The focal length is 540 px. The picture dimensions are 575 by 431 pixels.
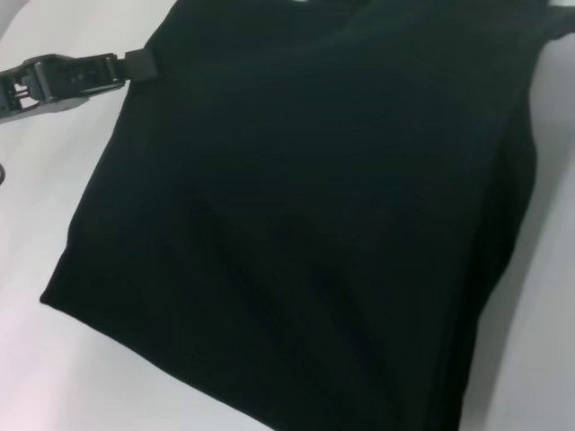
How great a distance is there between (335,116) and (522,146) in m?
0.102

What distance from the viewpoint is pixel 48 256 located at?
41.9cm

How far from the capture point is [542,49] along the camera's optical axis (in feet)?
0.844

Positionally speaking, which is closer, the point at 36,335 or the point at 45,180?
the point at 36,335

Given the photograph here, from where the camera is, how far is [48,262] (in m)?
0.416

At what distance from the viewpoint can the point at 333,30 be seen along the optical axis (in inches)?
12.91

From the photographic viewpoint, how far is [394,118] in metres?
0.286

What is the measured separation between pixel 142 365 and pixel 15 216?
0.779 feet

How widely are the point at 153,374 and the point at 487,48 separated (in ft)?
0.814

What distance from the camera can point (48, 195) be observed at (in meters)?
0.457

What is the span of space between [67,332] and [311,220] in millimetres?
193

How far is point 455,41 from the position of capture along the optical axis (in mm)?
281

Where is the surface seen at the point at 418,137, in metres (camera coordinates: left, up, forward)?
(-0.063, 0.040, 0.275)

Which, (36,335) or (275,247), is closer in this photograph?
(275,247)

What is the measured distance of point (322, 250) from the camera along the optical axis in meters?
0.283

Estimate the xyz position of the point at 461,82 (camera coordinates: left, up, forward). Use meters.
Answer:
(-0.083, 0.067, 0.272)

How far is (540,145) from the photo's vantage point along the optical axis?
244mm

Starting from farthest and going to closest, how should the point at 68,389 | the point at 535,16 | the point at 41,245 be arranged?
the point at 41,245 → the point at 68,389 → the point at 535,16

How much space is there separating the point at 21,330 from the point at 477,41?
14.09 inches

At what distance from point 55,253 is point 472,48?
0.324 m

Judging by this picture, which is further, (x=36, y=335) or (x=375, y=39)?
(x=36, y=335)

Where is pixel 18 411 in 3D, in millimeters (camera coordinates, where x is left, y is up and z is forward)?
(181, -129, 362)

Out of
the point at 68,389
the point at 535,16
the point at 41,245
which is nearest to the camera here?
the point at 535,16
